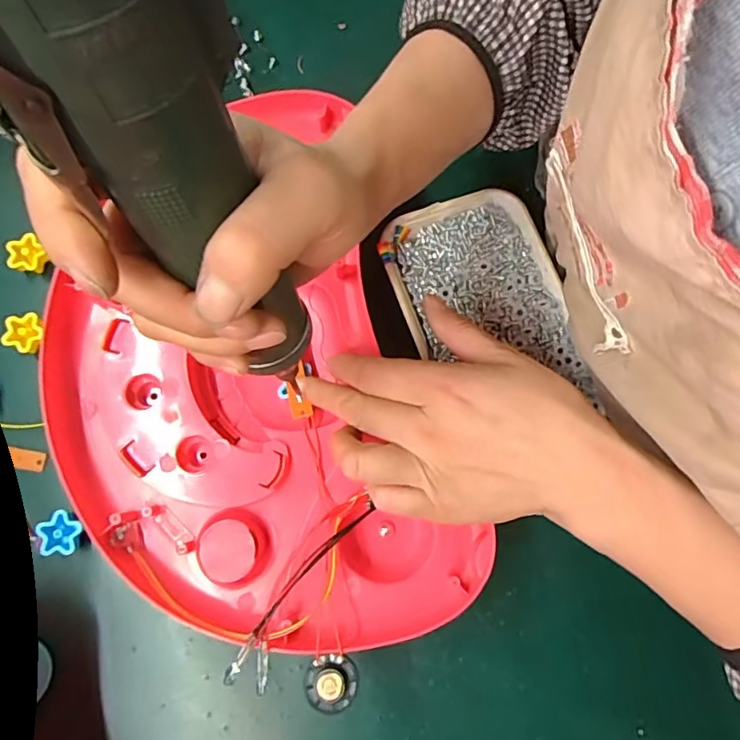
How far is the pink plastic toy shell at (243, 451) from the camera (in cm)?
32.5
